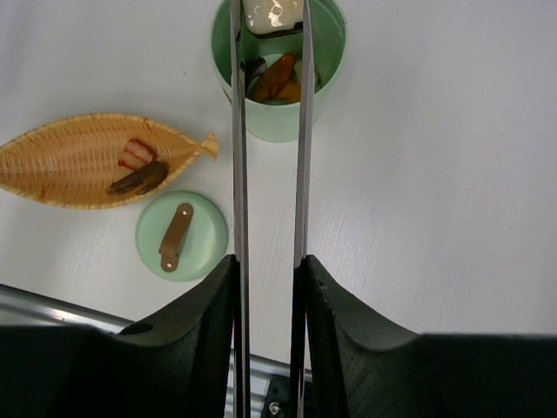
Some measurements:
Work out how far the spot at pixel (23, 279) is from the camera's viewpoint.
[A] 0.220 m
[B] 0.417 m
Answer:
[B]
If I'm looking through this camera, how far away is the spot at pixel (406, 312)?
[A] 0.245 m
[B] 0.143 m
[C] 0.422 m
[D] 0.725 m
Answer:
[C]
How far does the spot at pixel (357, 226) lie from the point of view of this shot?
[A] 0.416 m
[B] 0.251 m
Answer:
[A]
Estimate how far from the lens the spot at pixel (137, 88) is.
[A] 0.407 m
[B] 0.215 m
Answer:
[A]
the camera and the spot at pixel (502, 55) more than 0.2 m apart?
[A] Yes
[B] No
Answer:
[A]
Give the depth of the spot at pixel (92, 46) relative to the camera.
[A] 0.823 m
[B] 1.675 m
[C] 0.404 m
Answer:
[C]
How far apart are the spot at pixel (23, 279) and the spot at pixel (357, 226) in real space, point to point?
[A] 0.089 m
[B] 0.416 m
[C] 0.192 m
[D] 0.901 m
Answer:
[B]
